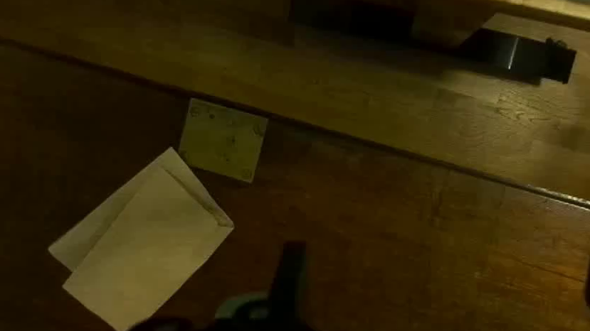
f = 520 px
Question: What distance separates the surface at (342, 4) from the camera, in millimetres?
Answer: 1157 mm.

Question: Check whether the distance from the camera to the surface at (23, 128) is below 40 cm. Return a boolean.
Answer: False

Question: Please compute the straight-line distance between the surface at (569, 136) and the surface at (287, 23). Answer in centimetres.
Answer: 69.4 cm.

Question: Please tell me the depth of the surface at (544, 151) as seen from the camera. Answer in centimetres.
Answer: 115.3 cm.

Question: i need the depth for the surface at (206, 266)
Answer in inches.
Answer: 21.3 in.

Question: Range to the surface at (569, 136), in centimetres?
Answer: 113.8 cm.

